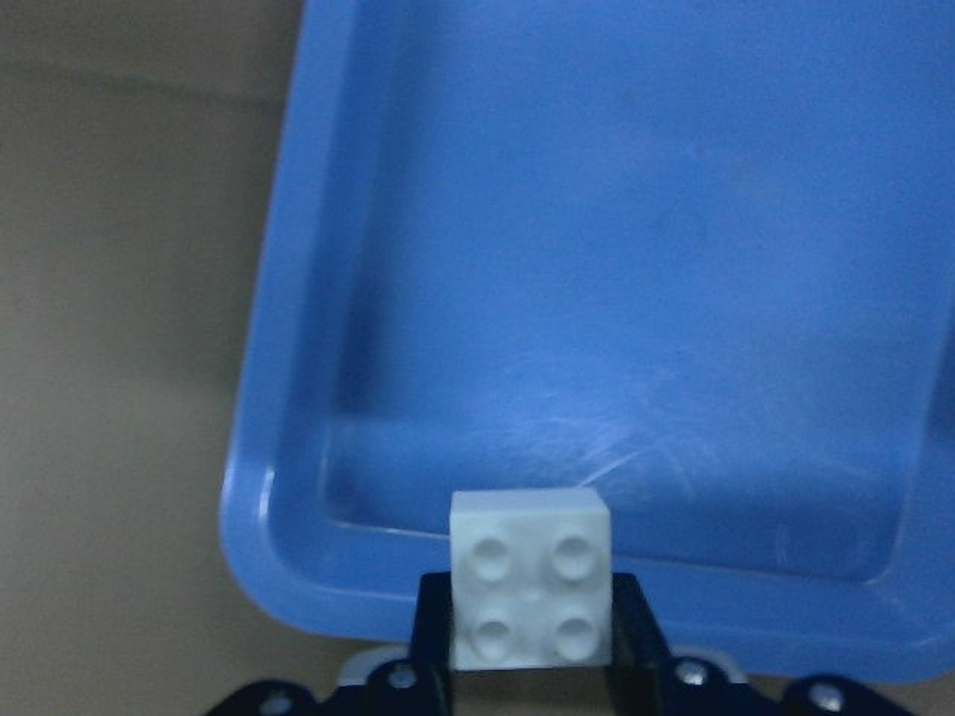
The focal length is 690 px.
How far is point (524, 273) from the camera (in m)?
0.24
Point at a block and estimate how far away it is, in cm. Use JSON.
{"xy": [528, 548], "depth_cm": 13.6}
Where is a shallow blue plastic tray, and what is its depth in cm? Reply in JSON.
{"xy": [624, 249], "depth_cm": 24.1}
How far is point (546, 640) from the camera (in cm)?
13.5
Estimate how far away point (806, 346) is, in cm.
25.2
